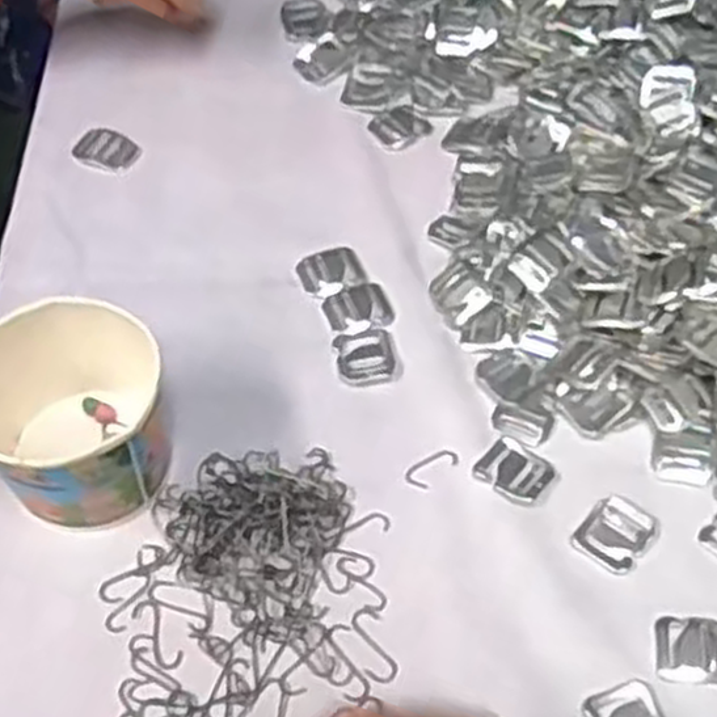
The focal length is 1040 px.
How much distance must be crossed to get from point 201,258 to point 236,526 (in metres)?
0.183

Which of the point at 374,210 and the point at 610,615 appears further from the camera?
the point at 374,210

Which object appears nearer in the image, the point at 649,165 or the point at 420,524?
the point at 420,524

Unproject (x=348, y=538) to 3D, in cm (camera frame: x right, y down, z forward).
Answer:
(-0.5, 8.8, 50.0)

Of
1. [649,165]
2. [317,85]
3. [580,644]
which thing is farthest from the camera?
[317,85]

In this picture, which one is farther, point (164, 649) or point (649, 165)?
point (649, 165)

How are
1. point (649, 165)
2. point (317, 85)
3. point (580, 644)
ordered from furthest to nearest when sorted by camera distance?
point (317, 85), point (649, 165), point (580, 644)

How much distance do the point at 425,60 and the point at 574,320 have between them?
0.232 meters

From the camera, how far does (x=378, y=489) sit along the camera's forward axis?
0.517 meters

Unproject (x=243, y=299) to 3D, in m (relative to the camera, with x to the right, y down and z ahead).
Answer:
(-0.065, -0.032, 0.595)

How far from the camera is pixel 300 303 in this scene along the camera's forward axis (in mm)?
591

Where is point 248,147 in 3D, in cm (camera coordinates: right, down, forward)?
(-6.9, -13.0, 67.2)

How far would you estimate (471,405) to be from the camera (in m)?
0.544

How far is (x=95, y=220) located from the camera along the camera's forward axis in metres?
0.631

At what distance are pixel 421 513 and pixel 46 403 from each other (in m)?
0.200

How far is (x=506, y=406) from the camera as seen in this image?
0.543 metres

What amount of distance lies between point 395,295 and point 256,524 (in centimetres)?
16.2

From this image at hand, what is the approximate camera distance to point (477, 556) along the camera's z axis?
491 millimetres

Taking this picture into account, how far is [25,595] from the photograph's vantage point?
48.3 centimetres

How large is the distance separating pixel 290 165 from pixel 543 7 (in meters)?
0.197

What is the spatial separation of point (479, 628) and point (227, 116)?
0.379 meters

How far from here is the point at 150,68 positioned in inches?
28.11

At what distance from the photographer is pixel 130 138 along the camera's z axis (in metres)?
0.674
